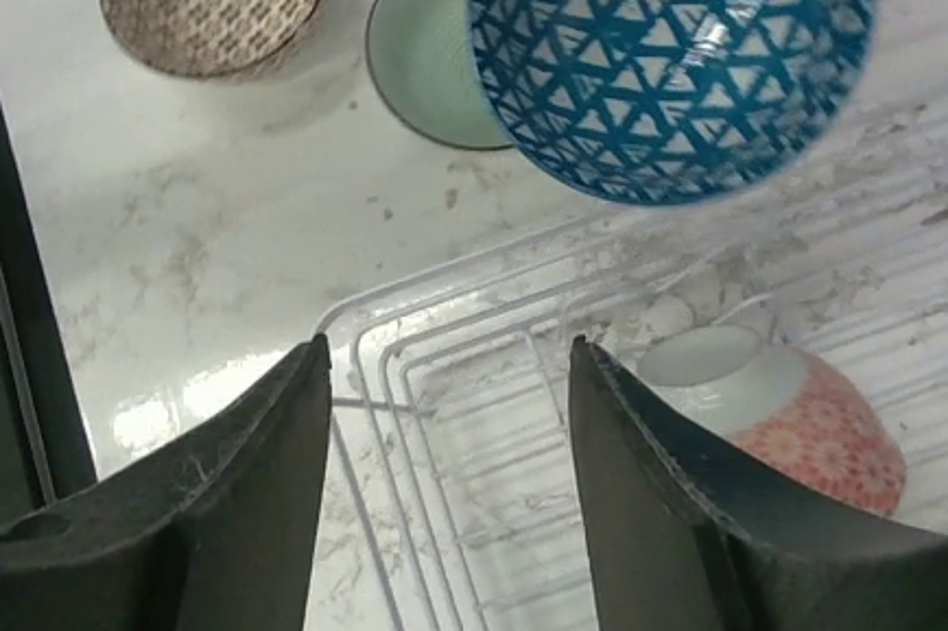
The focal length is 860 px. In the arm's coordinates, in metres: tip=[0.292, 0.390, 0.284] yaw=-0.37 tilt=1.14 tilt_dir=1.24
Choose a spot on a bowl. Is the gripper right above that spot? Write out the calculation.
Bowl: at (665, 51)
Going straight down, the gripper lands at: (502, 446)
Error right in the image ≈ 0.065 m
Error up in the image ≈ 0.124 m
Image right, in the arm's axes = (cos(yaw), sin(yaw)) = (cos(-0.37), sin(-0.37)) = (0.932, -0.362)
Image up, in the arm's axes = (-sin(yaw), cos(yaw)) = (0.362, 0.932)
Move = error right × image right + error up × image up = 0.065 × (0.932, -0.362) + 0.124 × (0.362, 0.932) = (0.105, 0.092) m
Goal = tip + move = (0.292, 0.390) + (0.105, 0.092) = (0.397, 0.482) m
Length of the move = √(0.105² + 0.092²) = 0.140 m
Lined up (within 0.02 m)? 0.140 ≥ 0.02, so no
